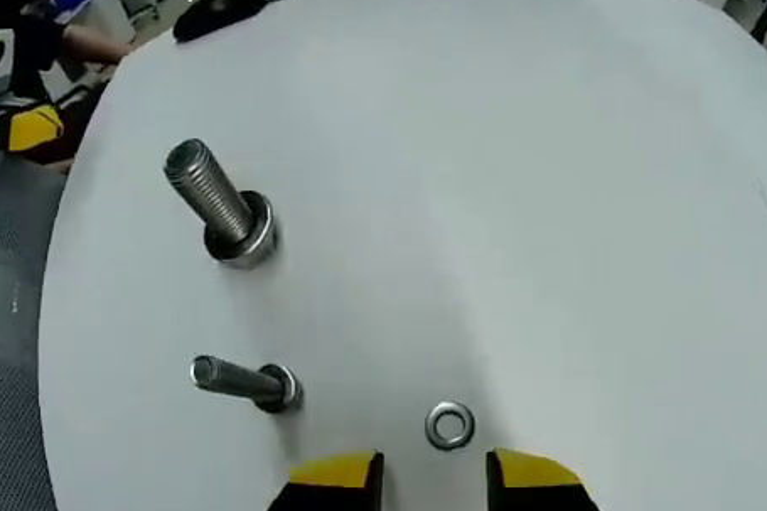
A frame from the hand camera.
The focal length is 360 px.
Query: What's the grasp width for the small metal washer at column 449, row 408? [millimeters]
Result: 19 mm
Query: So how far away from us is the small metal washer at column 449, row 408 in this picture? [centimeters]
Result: 13.3 cm
